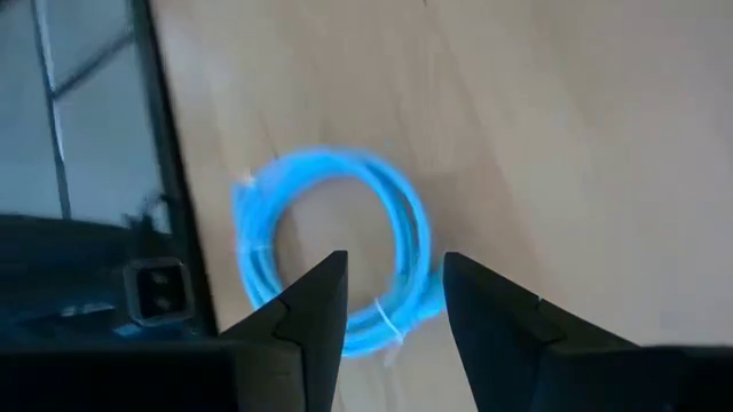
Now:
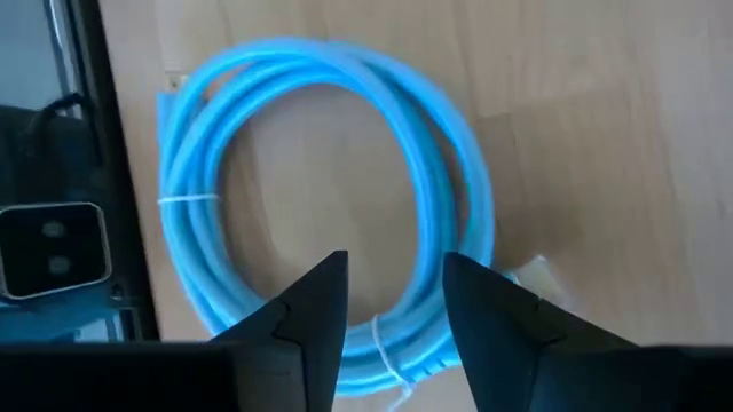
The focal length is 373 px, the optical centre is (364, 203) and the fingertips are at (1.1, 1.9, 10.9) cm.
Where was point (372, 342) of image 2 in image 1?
[378, 307]
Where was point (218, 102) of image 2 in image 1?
[276, 190]
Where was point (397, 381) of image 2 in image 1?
[394, 334]
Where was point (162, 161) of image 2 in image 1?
[237, 228]
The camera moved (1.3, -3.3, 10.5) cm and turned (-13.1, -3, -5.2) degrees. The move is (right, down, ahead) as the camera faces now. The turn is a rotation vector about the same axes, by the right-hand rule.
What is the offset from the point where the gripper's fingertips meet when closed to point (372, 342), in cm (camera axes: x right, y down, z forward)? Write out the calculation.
In image 1: (378, 307)
Lens distortion: small
With the camera's turn undone = (378, 307) rotated by (13.1, 3, 5.2) degrees = (391, 221)
Parallax in y = 221 − 342 = -121 px
Pixels from centre = 221 − 203 = 18 px
Depth = (focal length × move down − pixels from centre × move ahead) / parallax = (373 × (-3.3) − 18 × 10.5) / (-121) = (-1230.9 − 189) / (-121) = -1419.9 / (-121) = 11.7 cm
Right of the camera = (x − centre x) × depth / focal length = (372 − 364) × 11.7 / 373 = 0.3 cm
Down from the camera = (y − centre y) × depth / focal length = (342 − 203) × 11.7 / 373 = 4.4 cm
Offset = (right, down, depth) − fingertips = (0.3, 4.4, 11.7) − (1.1, 1.9, 10.9) = (-0.8, 2.5, 0.8) cm
Would closing now pinch that exact spot? no
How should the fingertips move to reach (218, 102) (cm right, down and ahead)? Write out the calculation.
In image 1: (276, 190)
Lens distortion: small
With the camera's turn undone = (276, 190) rotated by (13.1, 3, 5.2) degrees = (299, 96)
Parallax in x = 299 − 218 = 81 px
Pixels from centre = 299 − 364 = -65 px
Depth = (focal length × move right − pixels from centre × move ahead) / parallax = (373 × 1.3 − (-65) × 10.5) / 81 = (484.9 − (-682.5)) / 81 = 1167.4 / 81 = 14.4 cm
Right of the camera = (x − centre x) × depth / focal length = (218 − 364) × 14.4 / 373 = -5.6 cm
Down from the camera = (y − centre y) × depth / focal length = (102 − 203) × 14.4 / 373 = -3.9 cm
Offset = (right, down, depth) − fingertips = (-5.6, -3.9, 14.4) − (1.1, 1.9, 10.9) = (-6.7, -5.8, 3.5) cm
Would closing now pinch that exact spot? no
